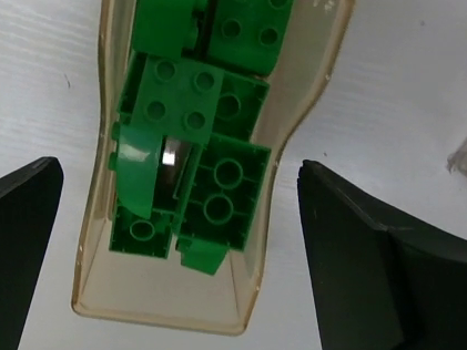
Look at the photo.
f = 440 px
Looking at the fingertips, which is closer: the tan container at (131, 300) or the green brick at (242, 95)?
the green brick
In the approach direction, what's the distance between the fingertips and the green lego at (252, 12)? A rough figure will do. Spell it out.
sixty-eight millimetres
Follow the gripper's pointing line: does it get within 47 millimetres of the green lego at (252, 12)?
yep
